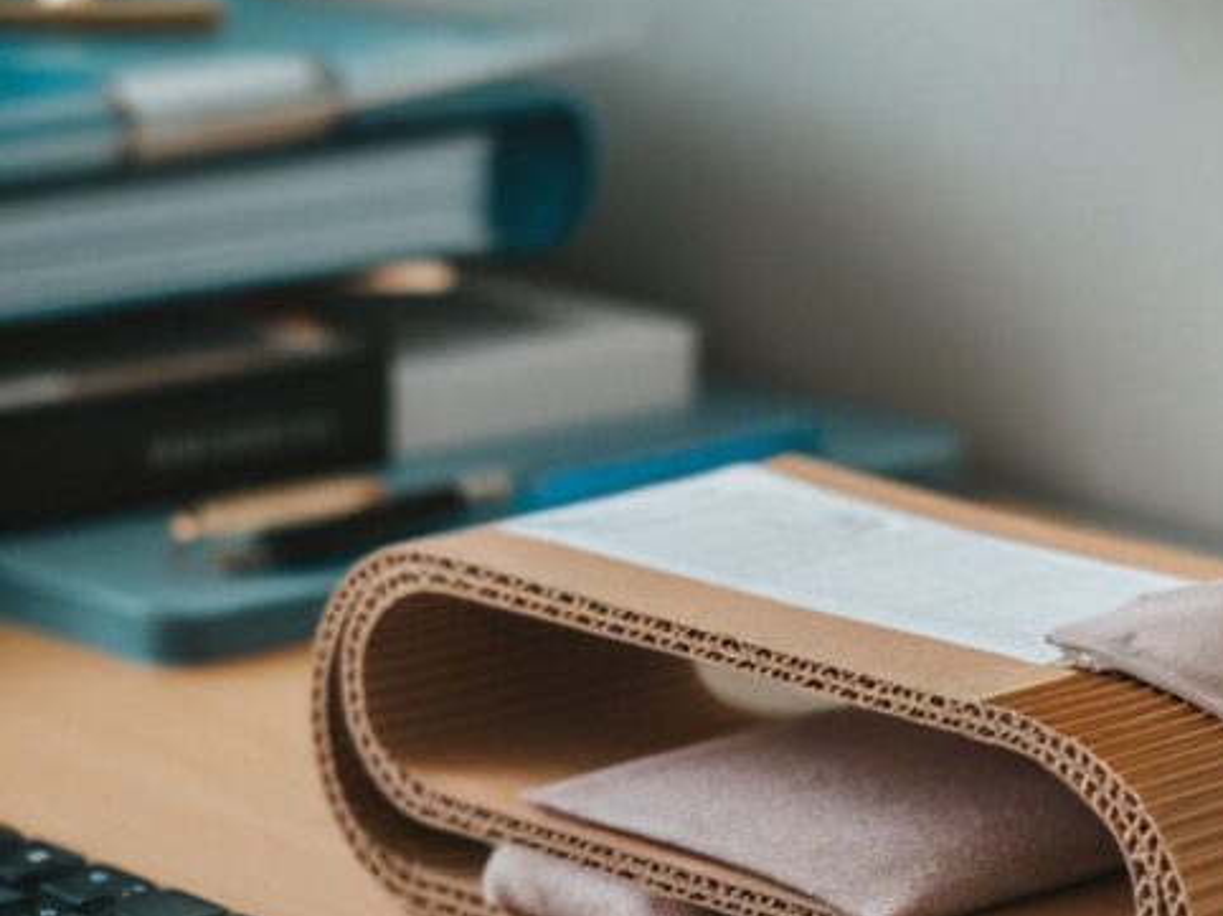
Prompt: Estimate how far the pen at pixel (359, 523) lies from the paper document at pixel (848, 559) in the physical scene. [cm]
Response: ~27.2 centimetres

